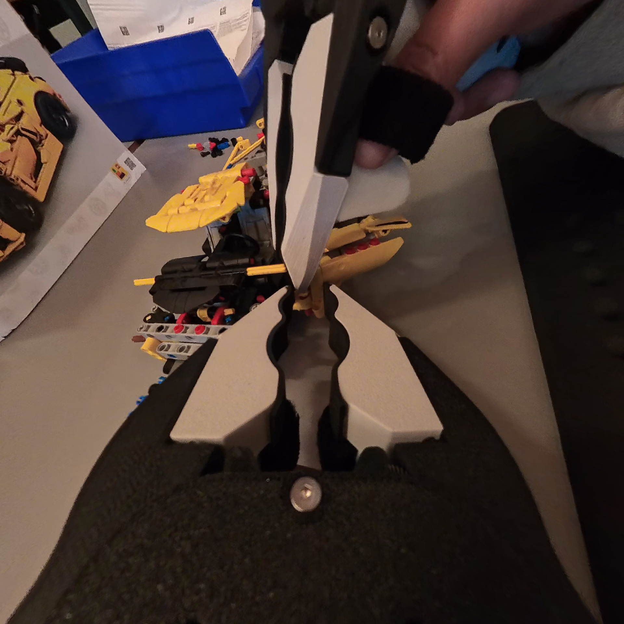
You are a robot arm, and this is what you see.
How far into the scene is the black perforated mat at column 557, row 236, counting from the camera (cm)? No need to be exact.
About 17 cm from the camera.
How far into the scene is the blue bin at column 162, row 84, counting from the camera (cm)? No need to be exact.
About 34 cm from the camera.
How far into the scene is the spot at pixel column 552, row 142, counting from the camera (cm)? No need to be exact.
About 21 cm from the camera.
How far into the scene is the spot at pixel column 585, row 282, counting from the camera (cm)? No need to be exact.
About 15 cm from the camera.
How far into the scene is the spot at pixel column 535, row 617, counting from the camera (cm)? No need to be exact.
About 4 cm from the camera.
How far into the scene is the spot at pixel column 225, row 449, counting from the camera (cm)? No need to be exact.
About 6 cm from the camera.
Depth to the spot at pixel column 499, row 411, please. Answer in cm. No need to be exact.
About 14 cm from the camera.
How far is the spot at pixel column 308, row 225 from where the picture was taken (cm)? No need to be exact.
The spot at pixel column 308, row 225 sits about 11 cm away.
